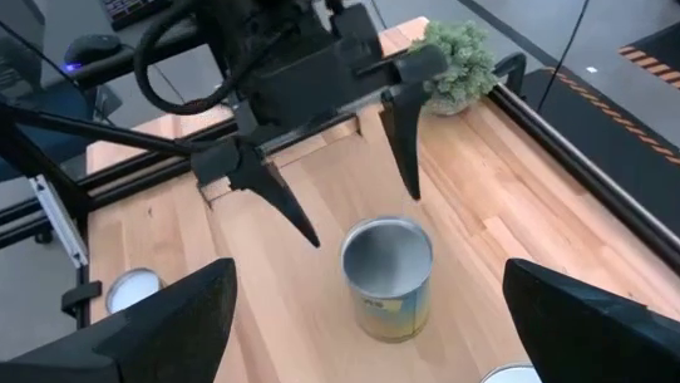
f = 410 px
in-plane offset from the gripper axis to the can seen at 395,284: right 2.9 cm / down 9.5 cm
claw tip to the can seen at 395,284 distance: 17.8 cm
